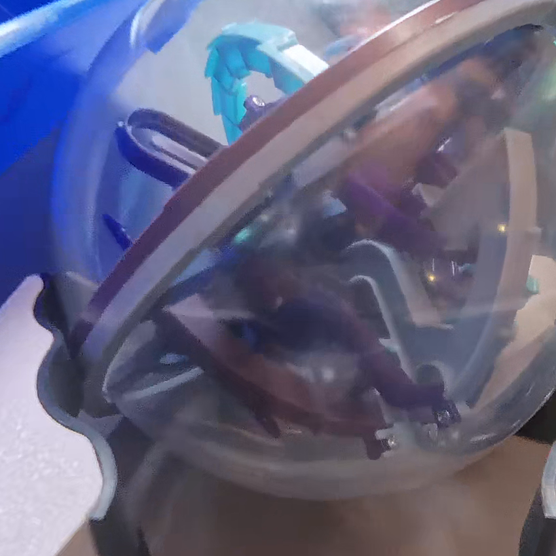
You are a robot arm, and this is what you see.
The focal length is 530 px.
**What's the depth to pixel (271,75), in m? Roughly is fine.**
0.10 m.

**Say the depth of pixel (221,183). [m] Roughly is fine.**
0.09 m.

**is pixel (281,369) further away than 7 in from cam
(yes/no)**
No.

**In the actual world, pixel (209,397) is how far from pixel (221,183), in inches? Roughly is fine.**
2 in.

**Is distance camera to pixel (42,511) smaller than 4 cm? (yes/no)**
No.

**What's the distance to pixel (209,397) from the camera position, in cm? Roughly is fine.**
11 cm.

